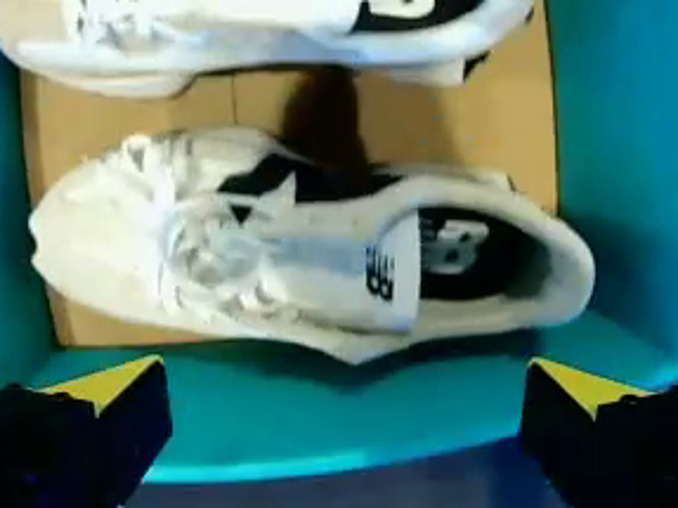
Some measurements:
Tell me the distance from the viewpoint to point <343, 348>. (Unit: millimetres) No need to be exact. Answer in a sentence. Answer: It's roughly 213 mm from the lens.
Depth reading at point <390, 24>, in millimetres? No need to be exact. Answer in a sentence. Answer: Its depth is about 202 mm.
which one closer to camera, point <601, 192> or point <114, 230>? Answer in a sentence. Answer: It's point <114, 230>.
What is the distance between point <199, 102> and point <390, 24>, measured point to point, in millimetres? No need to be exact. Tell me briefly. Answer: approx 131 mm
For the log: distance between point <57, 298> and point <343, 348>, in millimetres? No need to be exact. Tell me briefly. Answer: Roughly 205 mm.
